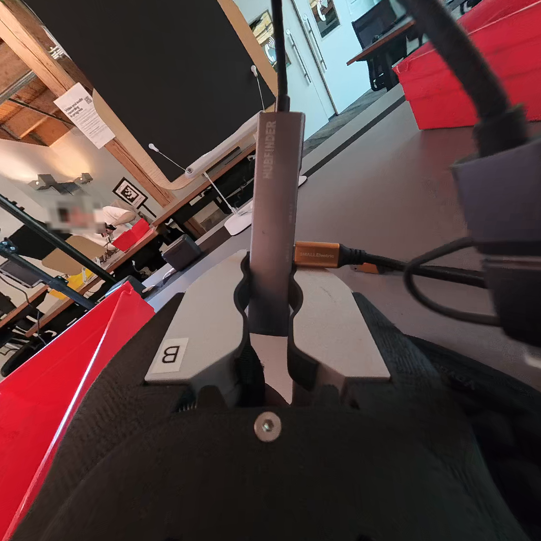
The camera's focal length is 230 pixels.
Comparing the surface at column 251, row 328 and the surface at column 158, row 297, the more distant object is the surface at column 158, row 297.
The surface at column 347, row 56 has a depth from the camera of 4228mm.
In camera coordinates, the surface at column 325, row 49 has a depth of 4094mm.
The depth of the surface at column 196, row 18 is 433mm.
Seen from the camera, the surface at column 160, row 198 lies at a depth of 2509mm.
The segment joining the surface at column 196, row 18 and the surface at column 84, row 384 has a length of 625mm.
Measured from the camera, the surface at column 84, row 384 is 147mm away.
